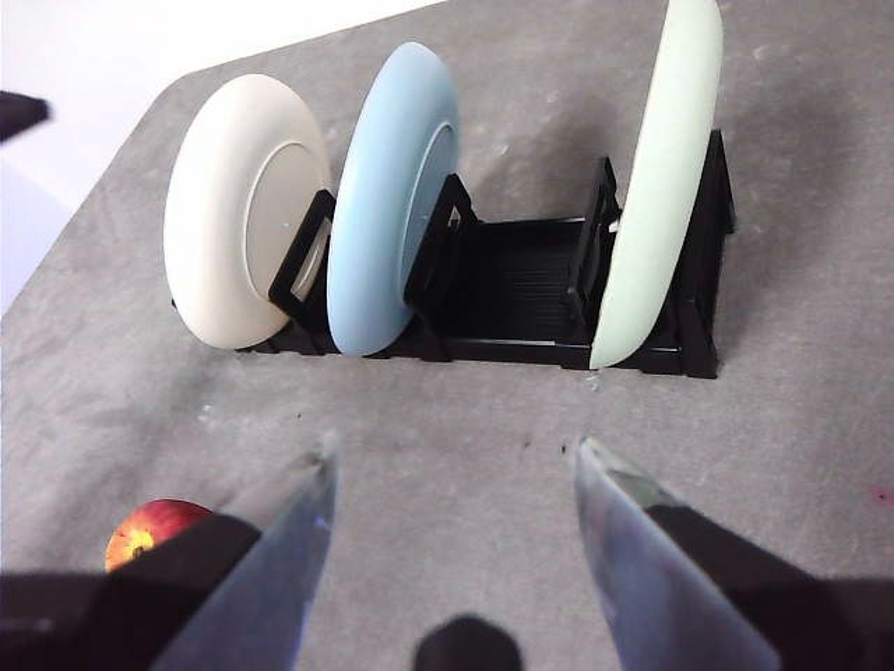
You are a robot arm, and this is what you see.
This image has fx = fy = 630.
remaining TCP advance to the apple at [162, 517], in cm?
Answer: Roughly 22.2 cm.
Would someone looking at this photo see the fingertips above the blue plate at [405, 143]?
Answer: No.
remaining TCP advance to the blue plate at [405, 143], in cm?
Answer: Roughly 22.6 cm.
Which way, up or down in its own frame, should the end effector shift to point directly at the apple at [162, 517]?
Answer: Down.
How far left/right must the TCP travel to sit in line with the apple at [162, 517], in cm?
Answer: 18.9 cm left.
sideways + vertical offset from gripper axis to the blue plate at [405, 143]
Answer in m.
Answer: 0.027 m left; 0.046 m up.
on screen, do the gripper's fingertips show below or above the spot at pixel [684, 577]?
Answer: Above.
